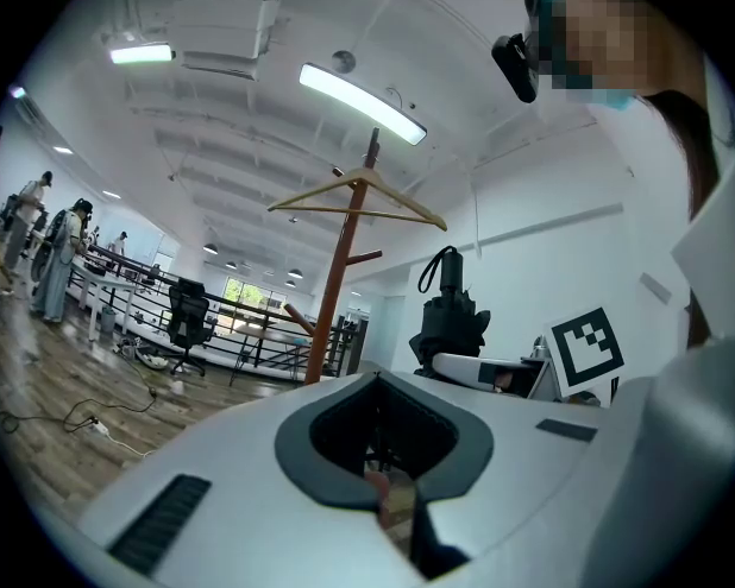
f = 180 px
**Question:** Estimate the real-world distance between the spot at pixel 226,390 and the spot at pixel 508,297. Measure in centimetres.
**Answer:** About 304.3 centimetres

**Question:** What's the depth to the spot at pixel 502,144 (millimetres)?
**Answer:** About 1356 millimetres

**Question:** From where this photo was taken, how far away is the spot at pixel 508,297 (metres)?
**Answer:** About 1.214 metres

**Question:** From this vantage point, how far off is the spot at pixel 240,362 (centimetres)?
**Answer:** About 239.0 centimetres

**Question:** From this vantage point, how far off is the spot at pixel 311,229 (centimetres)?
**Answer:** About 437.7 centimetres

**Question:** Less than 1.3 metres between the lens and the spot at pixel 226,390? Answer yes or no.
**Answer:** No

